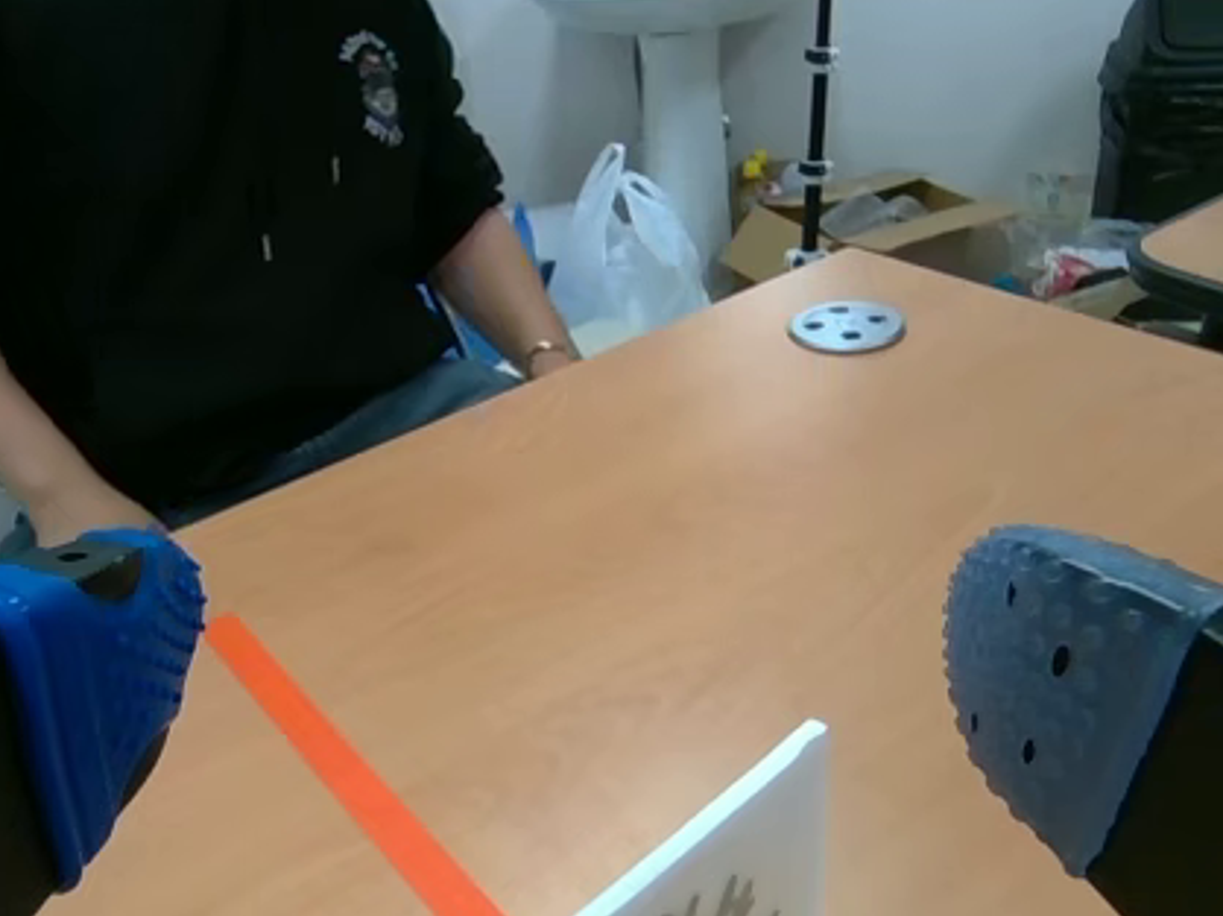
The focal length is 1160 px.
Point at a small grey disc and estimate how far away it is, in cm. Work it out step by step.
Location: (841, 326)
Endpoints: (791, 327), (905, 327)
Apparent size = 905 − 791 = 114 px
True size ≈ 7.6 cm
Distance = focal length × true size ÷ apparent size = 1160 × 7.6 ÷ 114 = 77.3 cm
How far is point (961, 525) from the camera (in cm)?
59.1
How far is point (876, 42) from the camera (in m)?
2.347
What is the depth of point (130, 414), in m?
0.891
